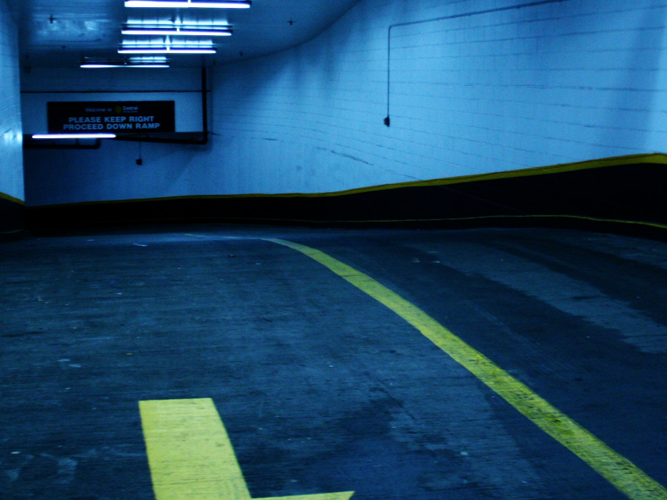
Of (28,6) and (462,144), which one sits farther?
(28,6)

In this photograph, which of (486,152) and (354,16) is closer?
(486,152)

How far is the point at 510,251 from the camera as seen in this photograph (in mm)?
8791

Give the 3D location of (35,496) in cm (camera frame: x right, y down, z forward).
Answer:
(-109, 90, 362)

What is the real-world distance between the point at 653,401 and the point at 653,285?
2.69 m

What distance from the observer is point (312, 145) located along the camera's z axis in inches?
874

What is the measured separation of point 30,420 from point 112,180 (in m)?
29.6

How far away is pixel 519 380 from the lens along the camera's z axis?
15.9 ft

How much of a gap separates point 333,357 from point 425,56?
10.2 meters

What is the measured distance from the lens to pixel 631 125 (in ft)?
31.9

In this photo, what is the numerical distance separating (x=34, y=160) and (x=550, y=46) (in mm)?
24907

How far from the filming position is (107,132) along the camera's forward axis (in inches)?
1174

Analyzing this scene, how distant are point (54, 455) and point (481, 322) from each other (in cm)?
288

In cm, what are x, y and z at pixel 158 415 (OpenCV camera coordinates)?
(-79, 75, 444)

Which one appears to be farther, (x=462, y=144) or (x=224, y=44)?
(x=224, y=44)

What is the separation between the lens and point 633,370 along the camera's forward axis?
503 cm

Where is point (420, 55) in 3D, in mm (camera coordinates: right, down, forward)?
(1369, -3045, 14988)

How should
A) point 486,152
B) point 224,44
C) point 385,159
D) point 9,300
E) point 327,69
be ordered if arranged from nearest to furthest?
point 9,300 → point 486,152 → point 385,159 → point 327,69 → point 224,44

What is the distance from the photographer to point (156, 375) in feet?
16.4

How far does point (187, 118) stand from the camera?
103 ft

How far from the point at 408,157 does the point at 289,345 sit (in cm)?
1055

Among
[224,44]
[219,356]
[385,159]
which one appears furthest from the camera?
[224,44]

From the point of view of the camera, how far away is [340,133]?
19.9m
